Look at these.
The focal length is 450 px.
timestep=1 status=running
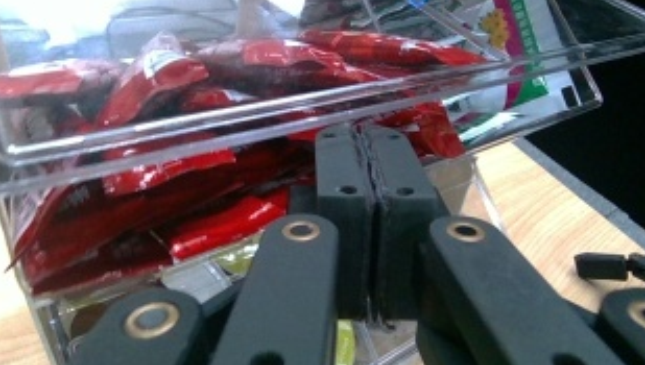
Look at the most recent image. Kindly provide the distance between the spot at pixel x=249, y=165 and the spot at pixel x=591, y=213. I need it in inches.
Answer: 20.2
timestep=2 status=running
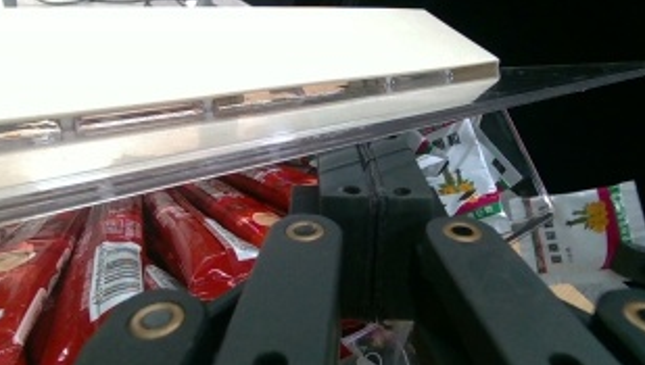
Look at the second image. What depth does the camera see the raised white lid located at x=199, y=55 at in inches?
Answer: 6.8
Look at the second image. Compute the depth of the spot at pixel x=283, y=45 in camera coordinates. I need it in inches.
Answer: 7.7
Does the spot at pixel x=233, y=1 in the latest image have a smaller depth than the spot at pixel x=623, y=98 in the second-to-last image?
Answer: no
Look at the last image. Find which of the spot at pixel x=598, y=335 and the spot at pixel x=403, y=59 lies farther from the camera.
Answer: spot at pixel x=403, y=59
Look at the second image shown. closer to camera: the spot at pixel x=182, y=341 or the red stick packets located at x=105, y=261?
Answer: spot at pixel x=182, y=341
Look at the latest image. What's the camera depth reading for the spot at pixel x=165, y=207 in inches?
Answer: 6.2
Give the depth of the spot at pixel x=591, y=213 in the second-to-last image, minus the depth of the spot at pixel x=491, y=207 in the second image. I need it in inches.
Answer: 10.4
